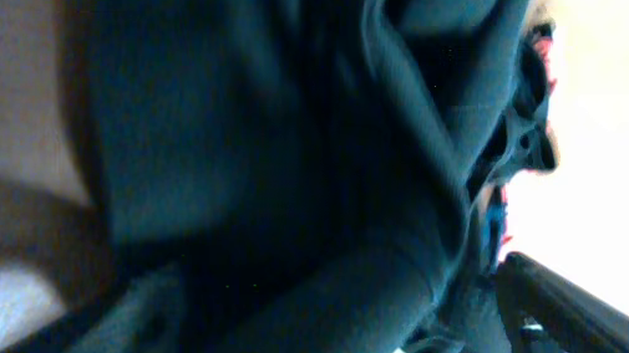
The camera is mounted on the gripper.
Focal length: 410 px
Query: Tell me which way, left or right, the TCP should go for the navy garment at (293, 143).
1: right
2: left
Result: 2: left
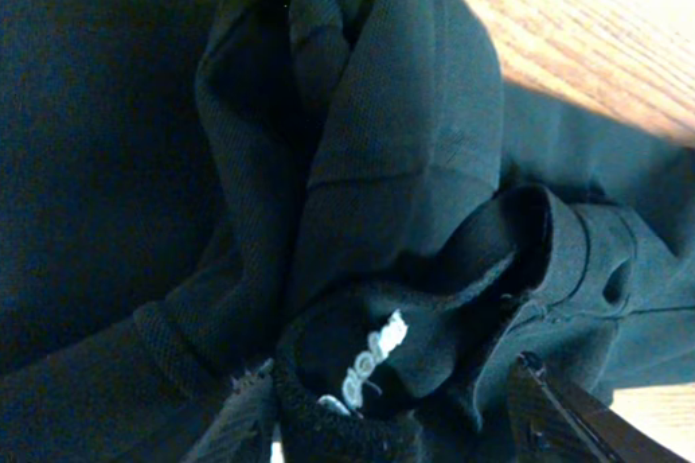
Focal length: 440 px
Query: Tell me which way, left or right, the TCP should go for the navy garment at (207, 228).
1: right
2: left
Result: 2: left
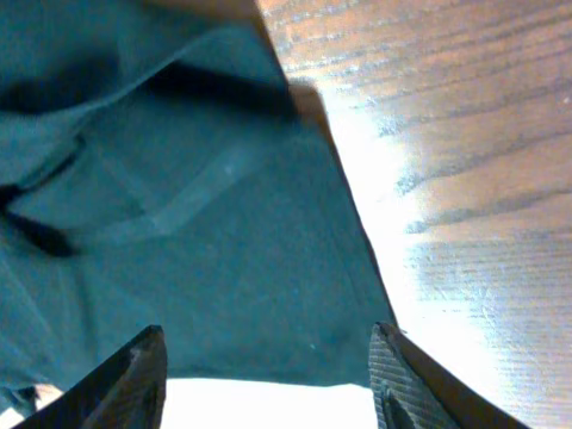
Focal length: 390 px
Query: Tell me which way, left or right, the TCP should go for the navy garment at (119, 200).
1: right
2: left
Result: 2: left
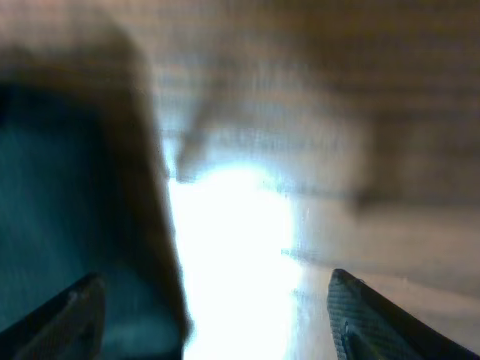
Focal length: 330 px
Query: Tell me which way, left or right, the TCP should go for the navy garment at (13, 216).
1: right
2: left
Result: 2: left
